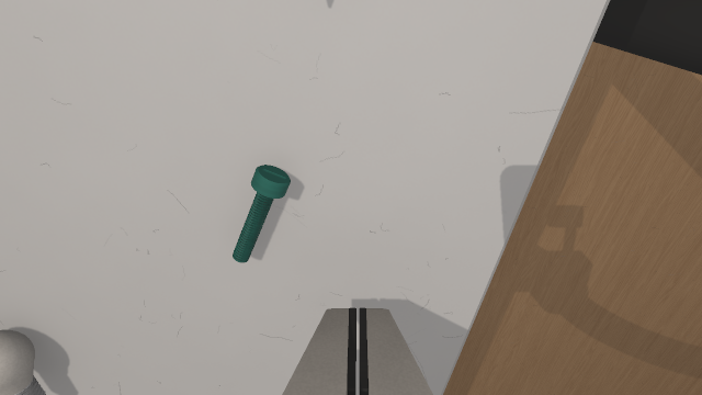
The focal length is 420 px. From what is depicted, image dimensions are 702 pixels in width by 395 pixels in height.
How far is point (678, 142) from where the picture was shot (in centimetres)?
86.5

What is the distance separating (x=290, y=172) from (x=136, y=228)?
60mm

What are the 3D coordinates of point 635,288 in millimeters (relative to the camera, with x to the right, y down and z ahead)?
(706, 224, 1047)

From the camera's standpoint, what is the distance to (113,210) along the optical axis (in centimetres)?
14.5

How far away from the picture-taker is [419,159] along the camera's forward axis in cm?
13.4

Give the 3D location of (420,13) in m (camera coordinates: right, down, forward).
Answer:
(0.019, -0.050, 0.114)

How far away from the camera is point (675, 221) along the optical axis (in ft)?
3.13

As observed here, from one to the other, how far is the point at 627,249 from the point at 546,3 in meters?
1.08

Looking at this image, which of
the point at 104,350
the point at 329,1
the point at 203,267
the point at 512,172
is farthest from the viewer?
the point at 104,350

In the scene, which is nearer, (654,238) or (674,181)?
(674,181)

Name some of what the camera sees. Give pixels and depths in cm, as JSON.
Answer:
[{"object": "bolt", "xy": [267, 189], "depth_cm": 12.8}, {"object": "bulb", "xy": [18, 365], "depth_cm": 16.2}]

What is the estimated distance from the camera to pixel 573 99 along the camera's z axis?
2.715 feet

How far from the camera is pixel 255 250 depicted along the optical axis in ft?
0.50

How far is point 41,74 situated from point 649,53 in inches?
24.73

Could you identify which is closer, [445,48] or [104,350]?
[445,48]

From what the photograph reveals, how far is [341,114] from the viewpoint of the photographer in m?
0.13

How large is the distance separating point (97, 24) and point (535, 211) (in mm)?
966

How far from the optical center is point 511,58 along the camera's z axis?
0.391 ft
